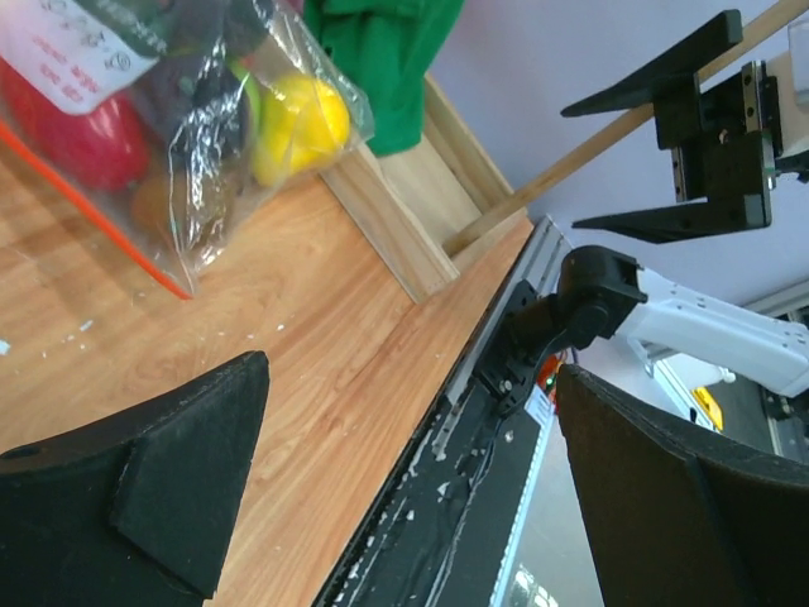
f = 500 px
Sweeping sideways from the photo's centre, which direction gets you to the edge without ever passing the white label at (73, 60), right or left?
right
Which direction of camera yaw, left or right, would take the bag at (167, 114) farther from the middle of the image?
right
